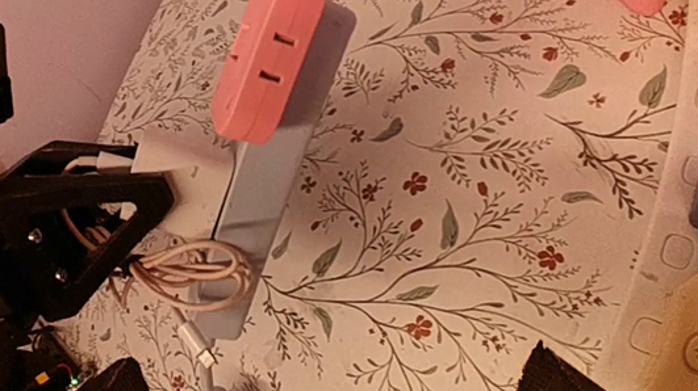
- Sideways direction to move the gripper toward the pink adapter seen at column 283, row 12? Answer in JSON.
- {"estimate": "left"}
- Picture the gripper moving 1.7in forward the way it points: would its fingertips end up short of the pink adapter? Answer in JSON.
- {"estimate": true}
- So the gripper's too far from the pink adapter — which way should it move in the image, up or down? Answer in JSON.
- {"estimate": "up"}
